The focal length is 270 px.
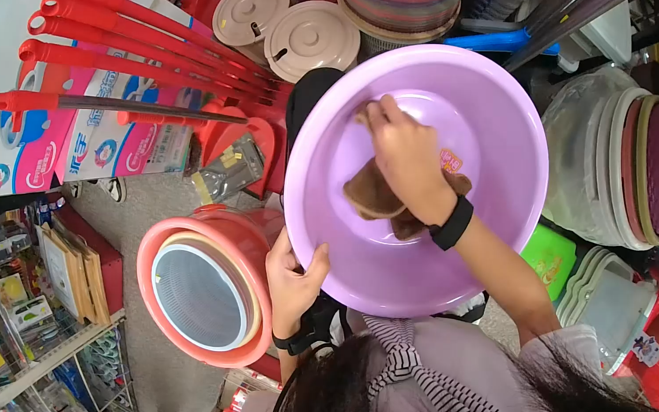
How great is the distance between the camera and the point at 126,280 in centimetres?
99.4

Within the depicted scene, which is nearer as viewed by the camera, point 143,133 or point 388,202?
point 388,202

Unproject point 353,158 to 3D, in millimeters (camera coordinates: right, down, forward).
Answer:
(34, -66, 373)

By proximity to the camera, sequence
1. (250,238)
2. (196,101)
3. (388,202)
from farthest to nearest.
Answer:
(196,101) > (250,238) > (388,202)

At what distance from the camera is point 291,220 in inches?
10.60

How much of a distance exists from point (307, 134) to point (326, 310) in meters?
0.225

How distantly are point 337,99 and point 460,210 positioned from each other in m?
0.170

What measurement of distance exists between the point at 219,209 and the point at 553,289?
888 millimetres

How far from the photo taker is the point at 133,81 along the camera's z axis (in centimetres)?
42.9

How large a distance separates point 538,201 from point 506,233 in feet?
0.227

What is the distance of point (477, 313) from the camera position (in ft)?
1.281

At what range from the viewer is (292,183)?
25.4 centimetres

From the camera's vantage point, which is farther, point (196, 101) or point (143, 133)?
point (196, 101)

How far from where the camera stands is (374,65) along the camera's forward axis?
0.711 ft

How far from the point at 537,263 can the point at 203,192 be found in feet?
3.365

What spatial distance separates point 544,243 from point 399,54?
2.026 feet

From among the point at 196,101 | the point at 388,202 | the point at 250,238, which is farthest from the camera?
the point at 196,101

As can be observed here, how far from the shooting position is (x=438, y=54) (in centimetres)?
20.8

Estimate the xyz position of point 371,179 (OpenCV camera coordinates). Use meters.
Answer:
(0.055, -0.034, 0.351)

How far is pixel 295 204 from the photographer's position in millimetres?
264

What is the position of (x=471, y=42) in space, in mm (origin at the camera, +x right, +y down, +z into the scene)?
(275, -314, 399)

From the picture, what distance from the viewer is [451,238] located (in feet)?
0.871
